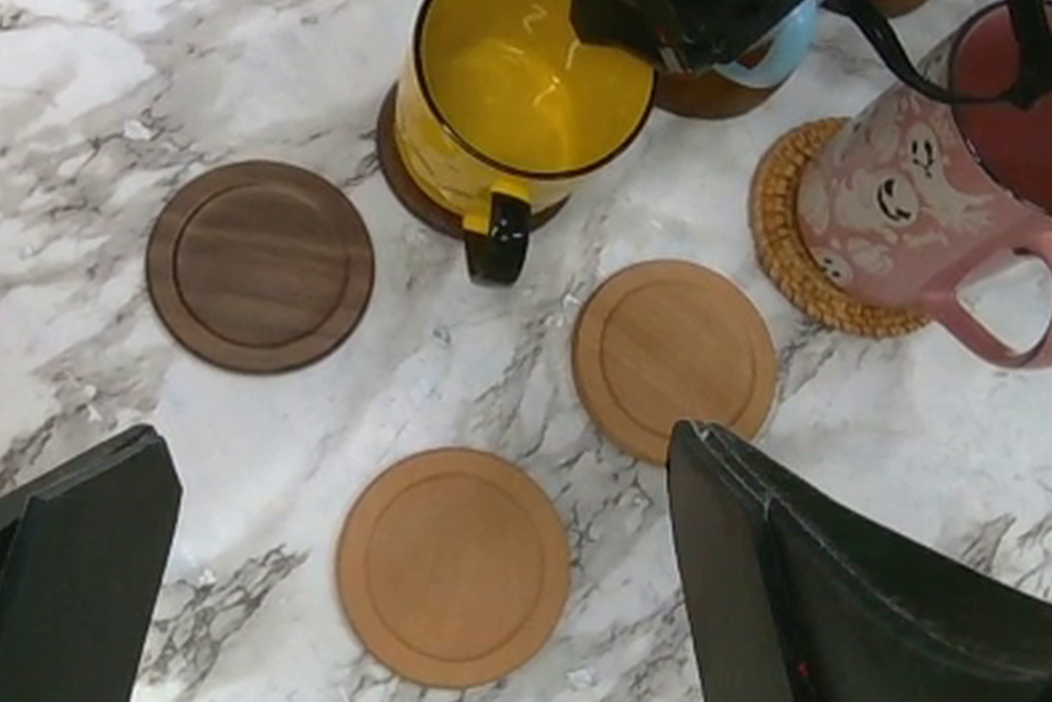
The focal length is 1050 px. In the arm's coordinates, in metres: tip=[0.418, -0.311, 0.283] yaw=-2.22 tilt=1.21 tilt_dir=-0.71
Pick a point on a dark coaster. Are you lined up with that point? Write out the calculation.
Dark coaster: pixel (261, 264)
Where the gripper would land if lowered straight down: (320, 590)
Offset right in the image ≈ -0.029 m
Offset up in the image ≈ 0.126 m
Image right, in the arm's axes = (cos(yaw), sin(yaw)) = (cos(-2.22), sin(-2.22)) = (-0.605, -0.797)
Image up, in the arm's axes = (-sin(yaw), cos(yaw)) = (0.797, -0.605)
Move = offset right × image right + offset up × image up = -0.029 × (-0.605, -0.797) + 0.126 × (0.797, -0.605) = (0.118, -0.053) m
Target = tip + move = (0.418, -0.311) + (0.118, -0.053) = (0.536, -0.364) m
Length of the move = √(0.118² + (-0.053)²) = 0.129 m
Lined up (within 0.02 m)? 0.129 ≥ 0.02, so no
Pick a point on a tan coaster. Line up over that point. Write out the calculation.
Tan coaster: pixel (455, 562)
Where the gripper would land if lowered straight down: (320, 590)
Offset right in the image ≈ 0.051 m
Offset up in the image ≈ 0.011 m
Image right, in the arm's axes = (cos(yaw), sin(yaw)) = (cos(-2.22), sin(-2.22)) = (-0.605, -0.797)
Image up, in the arm's axes = (-sin(yaw), cos(yaw)) = (0.797, -0.605)
Move = offset right × image right + offset up × image up = 0.051 × (-0.605, -0.797) + 0.011 × (0.797, -0.605) = (-0.022, -0.047) m
Target = tip + move = (0.418, -0.311) + (-0.022, -0.047) = (0.396, -0.358) m
Length of the move = √((-0.022)² + (-0.047)²) = 0.052 m
Lined up to begin with (within 0.02 m)? 0.052 ≥ 0.02, so no
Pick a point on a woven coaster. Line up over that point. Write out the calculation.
Woven coaster: pixel (777, 227)
Where the gripper would land if lowered straight down: (320, 590)
Offset right in the image ≈ 0.195 m
Offset up in the image ≈ 0.160 m
Image right, in the arm's axes = (cos(yaw), sin(yaw)) = (cos(-2.22), sin(-2.22)) = (-0.605, -0.797)
Image up, in the arm's axes = (-sin(yaw), cos(yaw)) = (0.797, -0.605)
Move = offset right × image right + offset up × image up = 0.195 × (-0.605, -0.797) + 0.160 × (0.797, -0.605) = (0.010, -0.252) m
Target = tip + move = (0.418, -0.311) + (0.010, -0.252) = (0.428, -0.563) m
Length of the move = √(0.010² + (-0.252)²) = 0.252 m
Lined up to begin with (within 0.02 m)? 0.252 ≥ 0.02, so no
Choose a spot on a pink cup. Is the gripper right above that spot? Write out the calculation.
Pink cup: pixel (939, 184)
Where the gripper would land if lowered straight down: (320, 590)
Offset right in the image ≈ 0.208 m
Offset up in the image ≈ 0.135 m
Image right, in the arm's axes = (cos(yaw), sin(yaw)) = (cos(-2.22), sin(-2.22)) = (-0.605, -0.797)
Image up, in the arm's axes = (-sin(yaw), cos(yaw)) = (0.797, -0.605)
Move = offset right × image right + offset up × image up = 0.208 × (-0.605, -0.797) + 0.135 × (0.797, -0.605) = (-0.018, -0.247) m
Target = tip + move = (0.418, -0.311) + (-0.018, -0.247) = (0.400, -0.558) m
Length of the move = √((-0.018)² + (-0.247)²) = 0.248 m
Lined up (within 0.02 m)? 0.248 ≥ 0.02, so no
